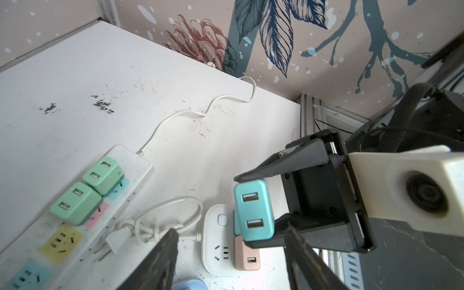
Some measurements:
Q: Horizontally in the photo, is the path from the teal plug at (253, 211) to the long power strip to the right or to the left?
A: left
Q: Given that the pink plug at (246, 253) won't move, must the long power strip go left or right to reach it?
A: right
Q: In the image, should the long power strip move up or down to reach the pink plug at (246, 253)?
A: down
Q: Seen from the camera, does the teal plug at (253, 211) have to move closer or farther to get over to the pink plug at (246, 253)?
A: farther
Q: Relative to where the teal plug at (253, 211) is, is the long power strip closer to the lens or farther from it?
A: farther
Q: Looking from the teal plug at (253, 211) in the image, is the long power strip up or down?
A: up
